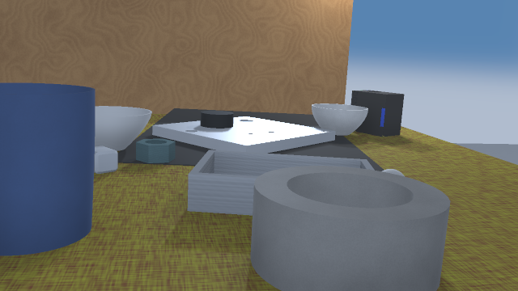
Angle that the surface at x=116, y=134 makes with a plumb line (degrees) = 36 degrees
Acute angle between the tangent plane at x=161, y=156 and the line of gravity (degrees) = 0 degrees
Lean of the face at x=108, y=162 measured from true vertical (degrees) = 0 degrees
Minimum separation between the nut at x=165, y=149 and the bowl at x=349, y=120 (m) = 0.293 metres
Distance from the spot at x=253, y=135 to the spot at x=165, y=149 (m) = 0.159 metres
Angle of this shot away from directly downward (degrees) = 79 degrees
